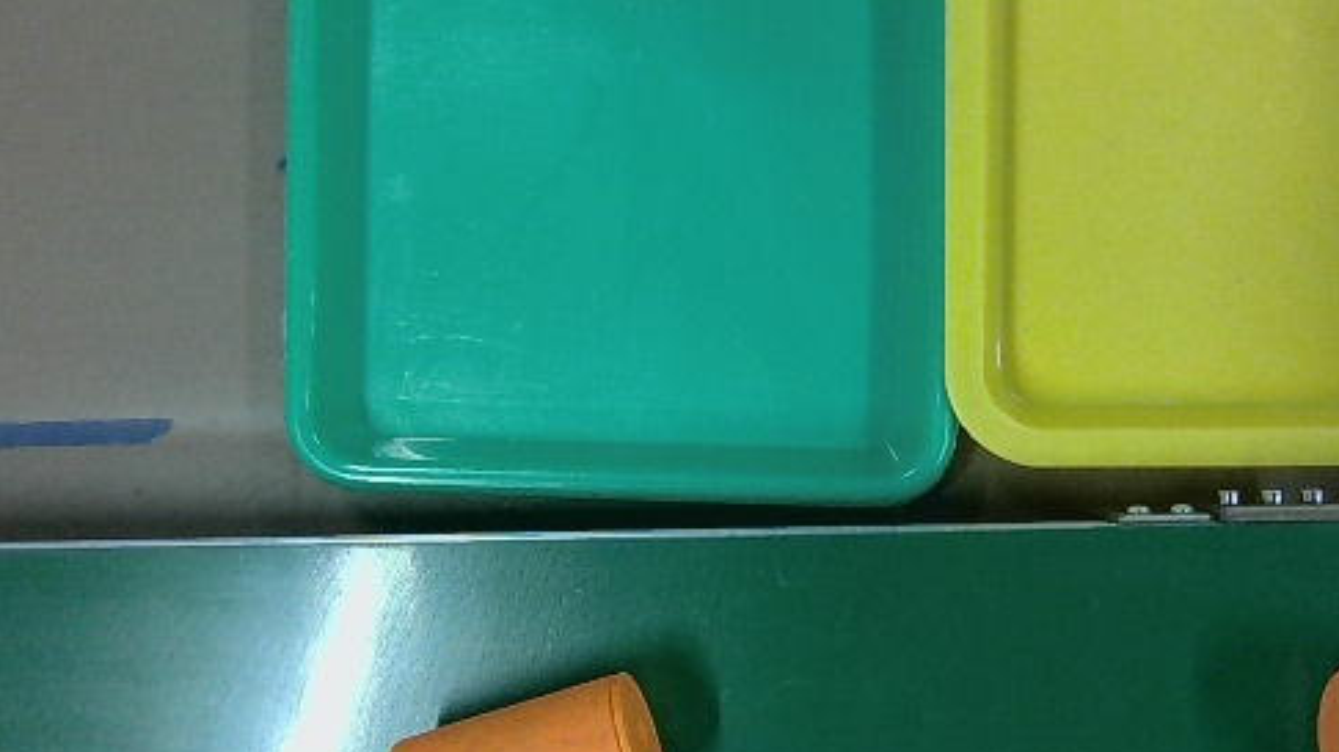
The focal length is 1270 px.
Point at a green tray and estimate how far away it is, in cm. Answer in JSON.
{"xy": [613, 235], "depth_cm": 50.0}
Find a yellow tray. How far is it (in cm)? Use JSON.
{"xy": [1312, 119], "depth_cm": 49.5}
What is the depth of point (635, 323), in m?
0.502
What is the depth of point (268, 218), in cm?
50.5
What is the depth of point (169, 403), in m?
0.511
